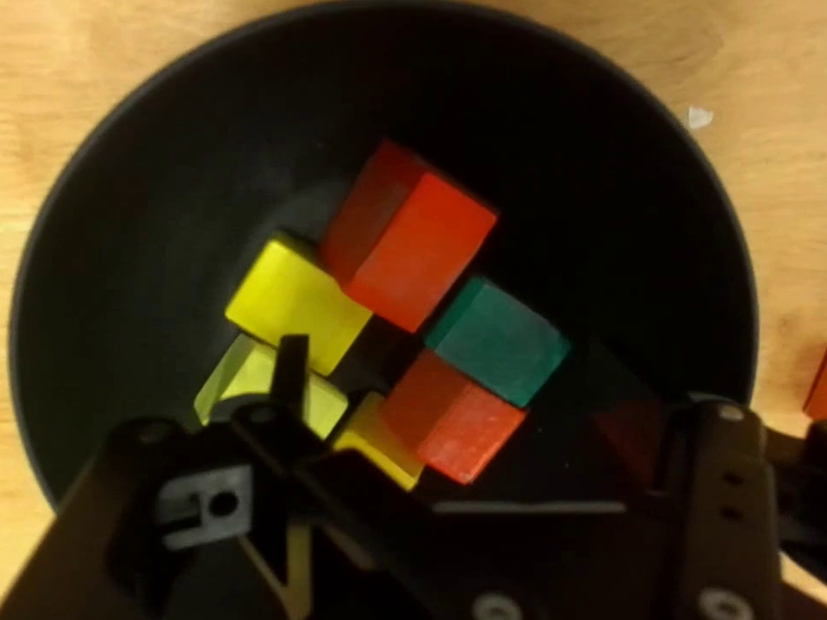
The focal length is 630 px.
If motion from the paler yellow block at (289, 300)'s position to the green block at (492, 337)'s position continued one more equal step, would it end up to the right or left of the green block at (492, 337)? Right.
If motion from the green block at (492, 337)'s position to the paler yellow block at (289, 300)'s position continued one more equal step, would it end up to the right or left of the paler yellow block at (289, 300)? Left.
